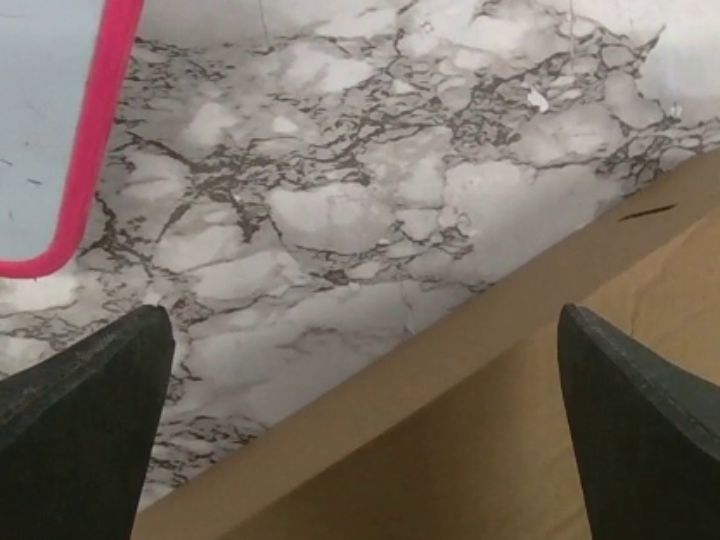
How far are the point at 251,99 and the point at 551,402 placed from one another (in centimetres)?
14.0

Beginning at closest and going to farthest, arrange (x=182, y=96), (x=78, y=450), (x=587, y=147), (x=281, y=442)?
(x=78, y=450), (x=281, y=442), (x=182, y=96), (x=587, y=147)

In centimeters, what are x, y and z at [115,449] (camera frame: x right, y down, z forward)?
(-3.8, 2.8, 12.1)

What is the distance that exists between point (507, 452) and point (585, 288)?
0.140 feet

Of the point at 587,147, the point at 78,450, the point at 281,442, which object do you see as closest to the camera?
the point at 78,450

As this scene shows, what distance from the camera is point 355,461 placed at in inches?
5.69

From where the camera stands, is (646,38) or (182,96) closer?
(182,96)

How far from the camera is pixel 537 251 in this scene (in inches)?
10.15

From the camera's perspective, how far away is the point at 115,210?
0.763 ft

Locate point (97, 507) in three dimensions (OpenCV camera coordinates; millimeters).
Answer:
(-39, 35, 115)

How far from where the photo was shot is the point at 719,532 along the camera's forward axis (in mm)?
76

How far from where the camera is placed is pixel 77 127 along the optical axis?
15.7cm

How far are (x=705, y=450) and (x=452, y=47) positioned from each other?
7.72 inches

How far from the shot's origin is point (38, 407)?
0.097 meters

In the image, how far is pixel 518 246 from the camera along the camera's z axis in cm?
25.7

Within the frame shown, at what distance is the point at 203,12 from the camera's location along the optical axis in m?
0.235

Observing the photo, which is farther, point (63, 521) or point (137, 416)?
point (137, 416)

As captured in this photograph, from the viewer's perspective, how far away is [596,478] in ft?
0.395

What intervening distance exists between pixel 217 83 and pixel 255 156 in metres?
0.026

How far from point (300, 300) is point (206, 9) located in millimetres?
97

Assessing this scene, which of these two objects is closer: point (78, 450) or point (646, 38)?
point (78, 450)

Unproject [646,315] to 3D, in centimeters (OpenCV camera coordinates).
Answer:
(6.2, 1.0, 16.0)
